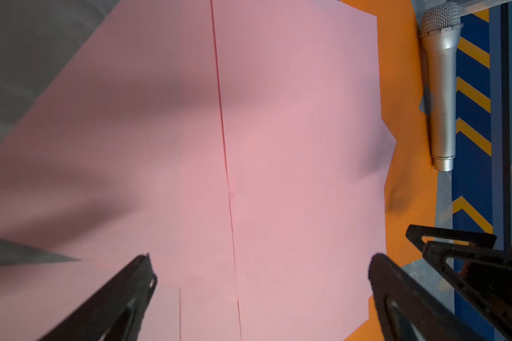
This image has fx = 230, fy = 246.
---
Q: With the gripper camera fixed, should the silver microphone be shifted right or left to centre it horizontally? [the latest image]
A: Left.
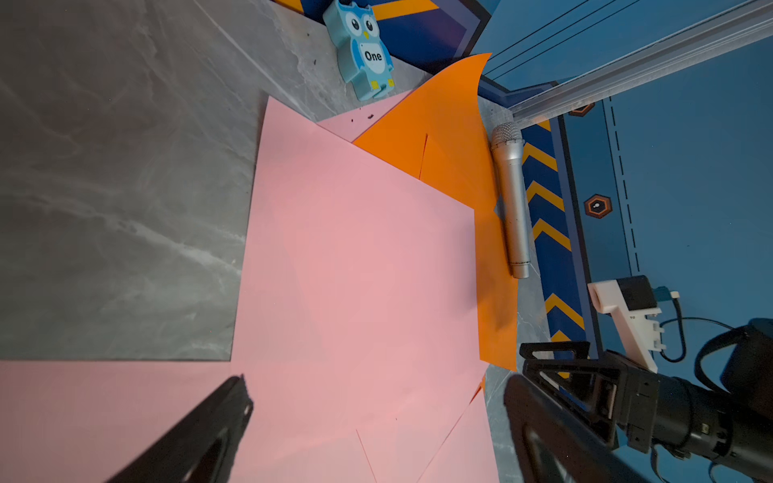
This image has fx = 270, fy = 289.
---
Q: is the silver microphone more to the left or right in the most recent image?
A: Right.
